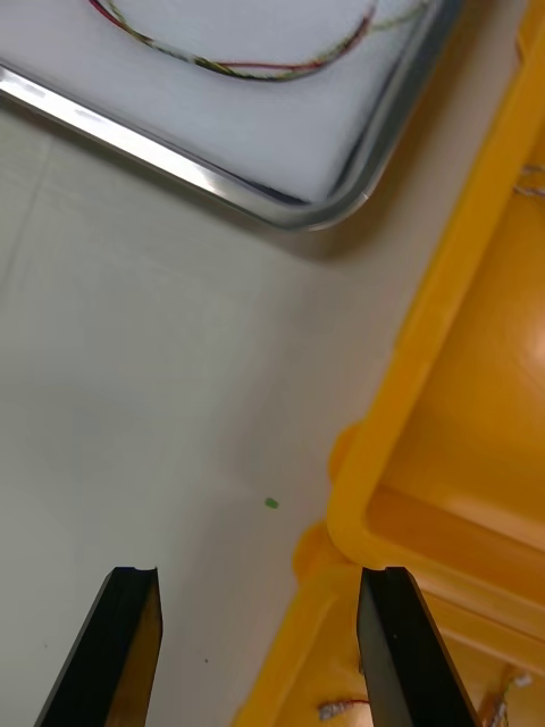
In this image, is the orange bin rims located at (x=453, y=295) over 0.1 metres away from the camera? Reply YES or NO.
YES.
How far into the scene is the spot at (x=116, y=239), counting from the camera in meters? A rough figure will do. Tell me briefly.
Roughly 0.25 metres.
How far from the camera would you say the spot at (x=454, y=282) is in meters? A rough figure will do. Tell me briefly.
About 0.18 metres.
